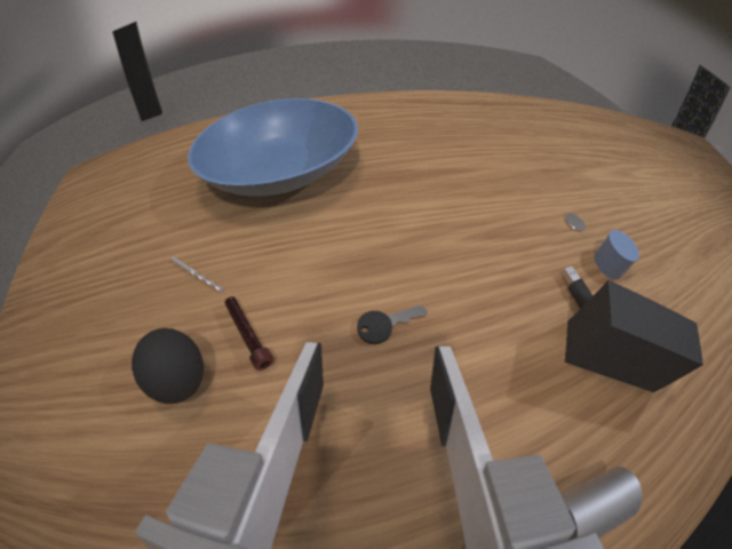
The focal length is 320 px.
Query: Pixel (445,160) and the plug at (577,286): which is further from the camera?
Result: pixel (445,160)
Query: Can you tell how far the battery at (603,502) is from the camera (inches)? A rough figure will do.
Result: 3
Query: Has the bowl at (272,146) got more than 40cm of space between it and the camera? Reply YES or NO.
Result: NO
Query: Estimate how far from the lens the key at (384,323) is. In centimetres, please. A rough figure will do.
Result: 18
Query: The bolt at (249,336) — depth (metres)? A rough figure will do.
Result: 0.16
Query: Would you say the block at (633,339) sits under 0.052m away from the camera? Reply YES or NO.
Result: NO
